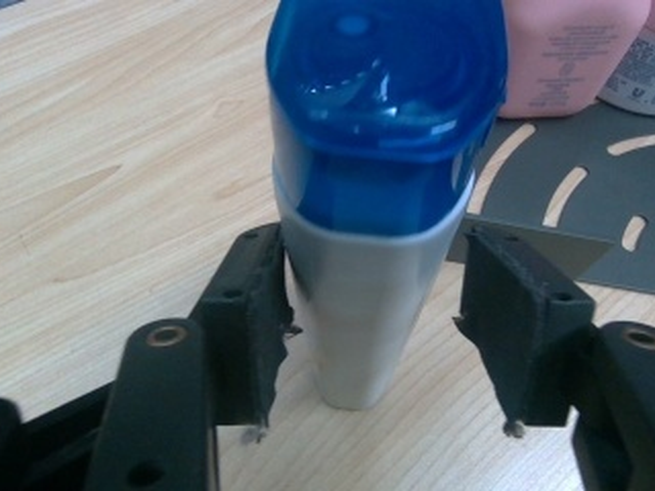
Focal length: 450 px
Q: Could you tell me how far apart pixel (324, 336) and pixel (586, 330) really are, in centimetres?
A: 6.5cm
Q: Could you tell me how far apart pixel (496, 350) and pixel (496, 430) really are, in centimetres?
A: 11.6cm
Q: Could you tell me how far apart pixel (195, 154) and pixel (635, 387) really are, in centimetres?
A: 24.8cm
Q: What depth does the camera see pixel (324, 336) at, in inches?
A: 4.7in
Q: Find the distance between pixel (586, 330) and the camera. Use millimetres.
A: 75mm
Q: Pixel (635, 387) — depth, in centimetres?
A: 6.0cm
